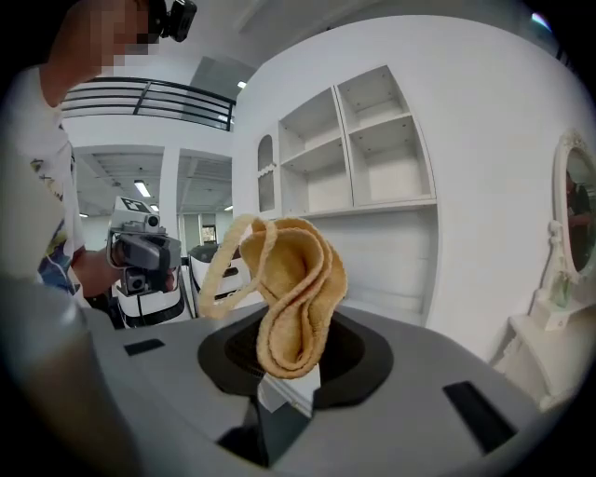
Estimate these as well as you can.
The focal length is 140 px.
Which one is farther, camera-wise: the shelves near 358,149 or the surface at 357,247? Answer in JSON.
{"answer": "surface at 357,247"}
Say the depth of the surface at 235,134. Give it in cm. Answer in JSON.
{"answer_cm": 180.5}
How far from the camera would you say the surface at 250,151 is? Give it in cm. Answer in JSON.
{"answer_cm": 146.9}
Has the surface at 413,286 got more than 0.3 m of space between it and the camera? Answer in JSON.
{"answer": true}
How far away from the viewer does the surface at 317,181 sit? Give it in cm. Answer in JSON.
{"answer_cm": 89.2}
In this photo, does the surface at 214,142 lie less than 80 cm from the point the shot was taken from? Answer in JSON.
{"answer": false}
